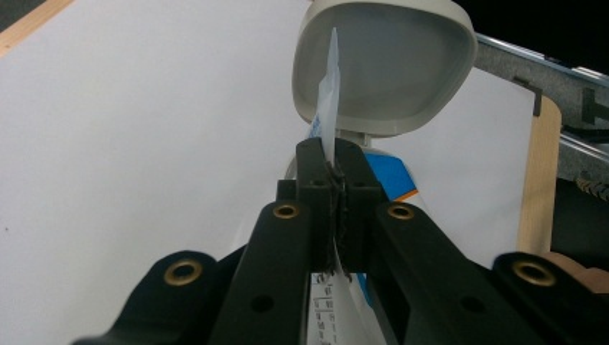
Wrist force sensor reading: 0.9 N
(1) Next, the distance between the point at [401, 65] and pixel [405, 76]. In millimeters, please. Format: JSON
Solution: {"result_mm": 8}
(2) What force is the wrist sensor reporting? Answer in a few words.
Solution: 0.9 N
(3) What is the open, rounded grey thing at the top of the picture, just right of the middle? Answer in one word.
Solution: Lid
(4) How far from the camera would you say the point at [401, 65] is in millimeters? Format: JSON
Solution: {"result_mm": 138}
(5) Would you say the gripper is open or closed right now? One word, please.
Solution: Closed
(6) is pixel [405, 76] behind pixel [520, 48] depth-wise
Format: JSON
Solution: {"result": false}
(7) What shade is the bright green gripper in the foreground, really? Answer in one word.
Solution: Black
